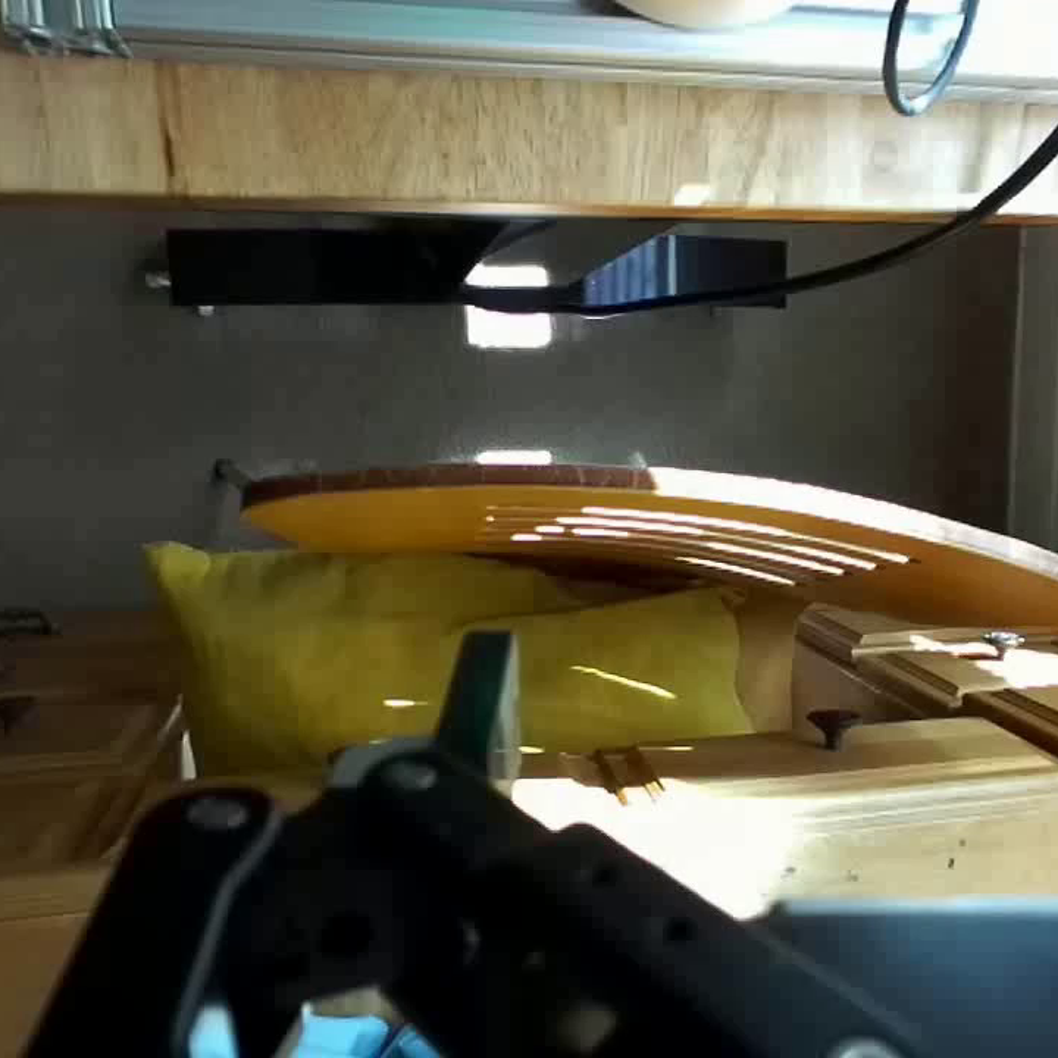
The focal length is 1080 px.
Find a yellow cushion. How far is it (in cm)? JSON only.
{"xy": [319, 634], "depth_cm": 72.2}
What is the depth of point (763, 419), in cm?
133.9
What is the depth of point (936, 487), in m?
1.397
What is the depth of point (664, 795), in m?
0.534
